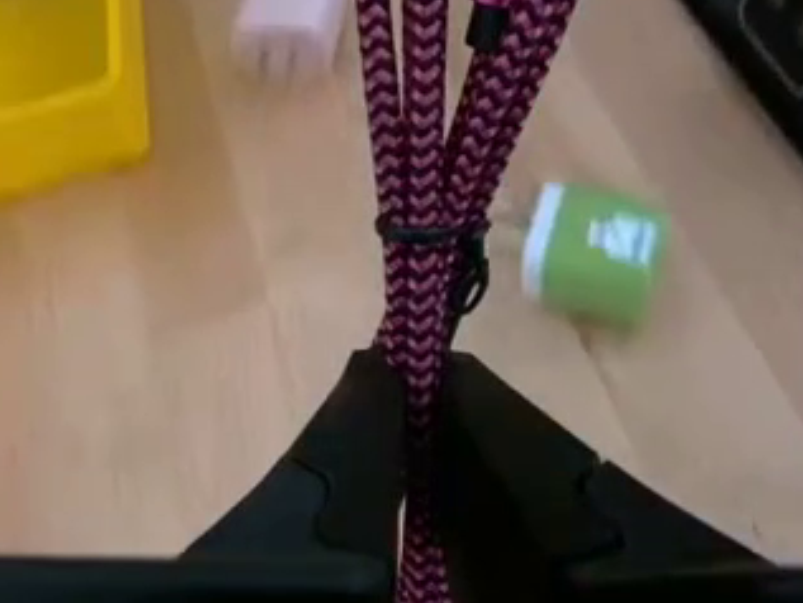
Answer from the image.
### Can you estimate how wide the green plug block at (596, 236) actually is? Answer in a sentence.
I'd say 3.8 centimeters.

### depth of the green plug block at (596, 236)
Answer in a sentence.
I'd estimate 24.9 centimeters.

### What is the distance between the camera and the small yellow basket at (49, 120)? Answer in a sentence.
The depth is 30.4 centimeters.

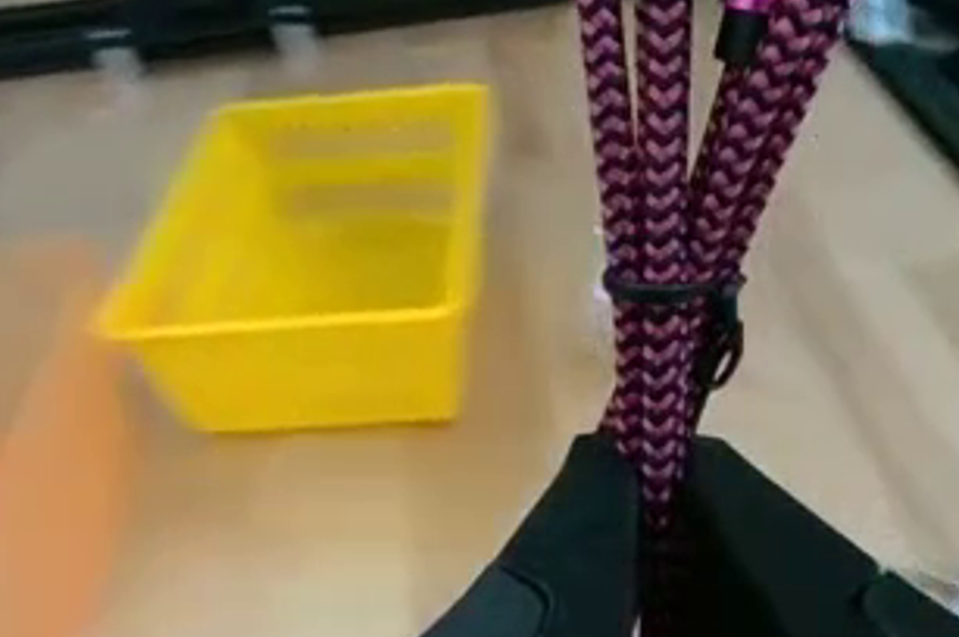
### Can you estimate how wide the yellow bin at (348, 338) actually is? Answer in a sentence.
I'd say 11.6 centimeters.

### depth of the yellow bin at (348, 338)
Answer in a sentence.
I'd estimate 30.2 centimeters.

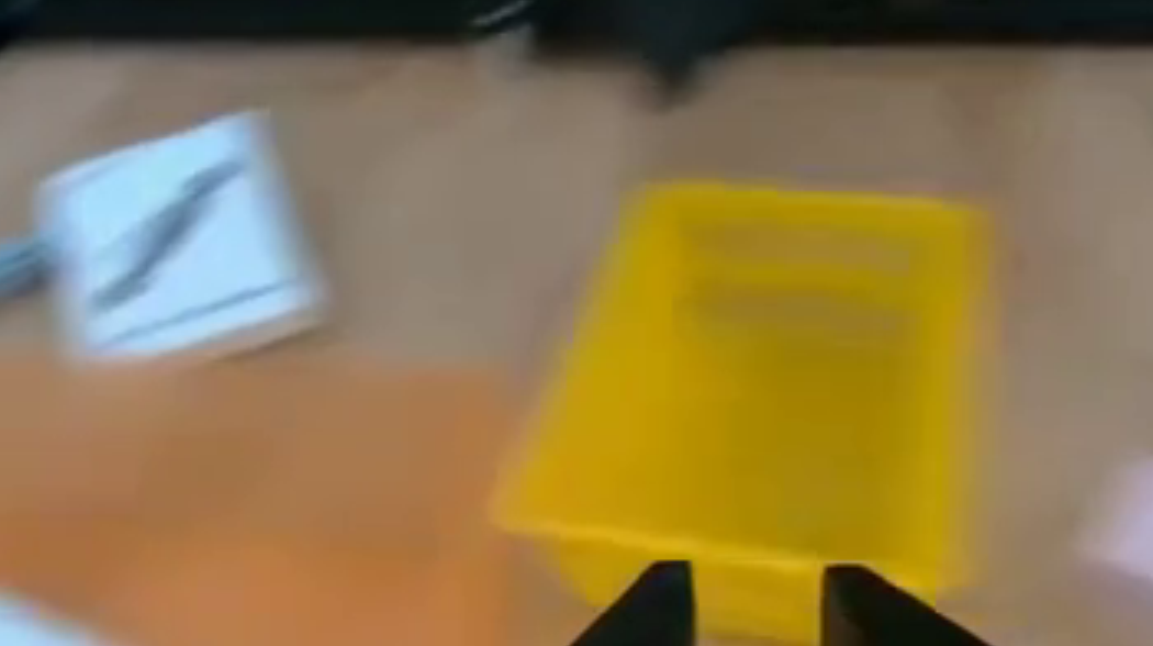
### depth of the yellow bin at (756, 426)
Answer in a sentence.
I'd estimate 36.2 centimeters.

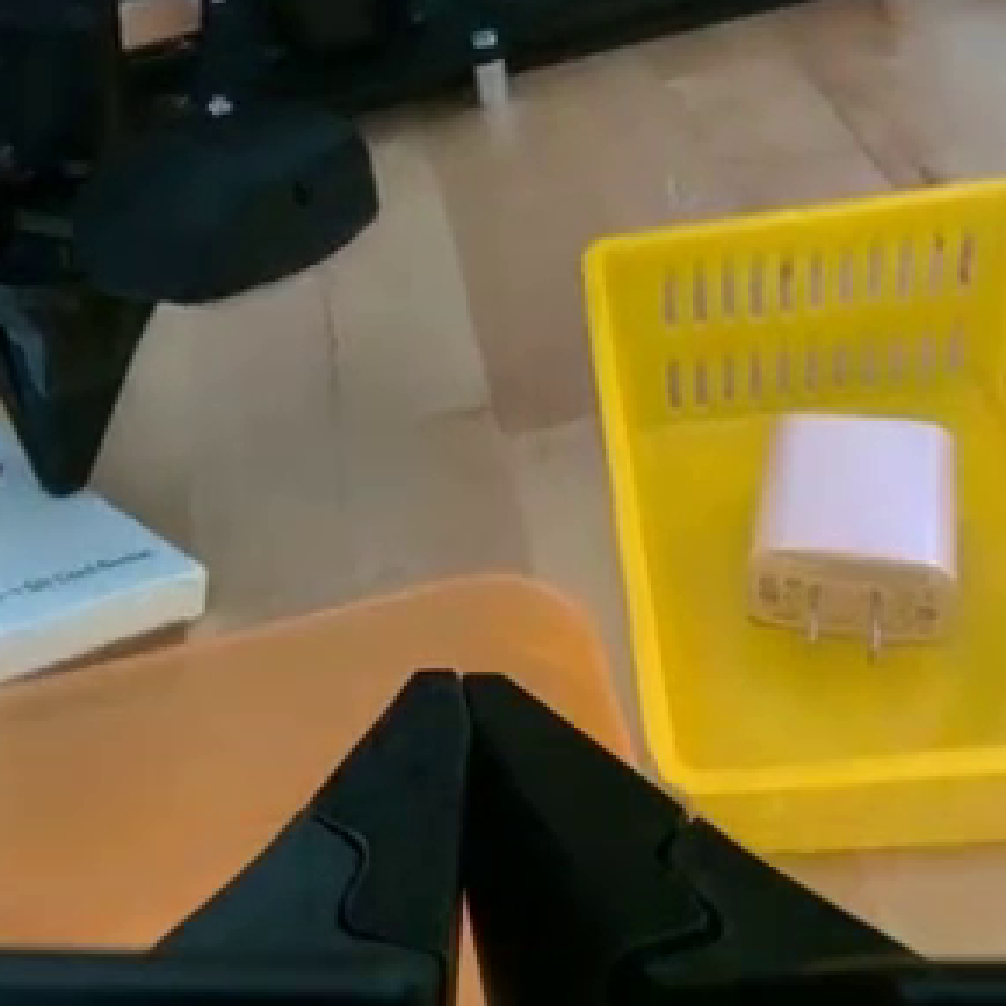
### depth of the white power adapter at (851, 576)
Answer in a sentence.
I'd estimate 24.0 centimeters.

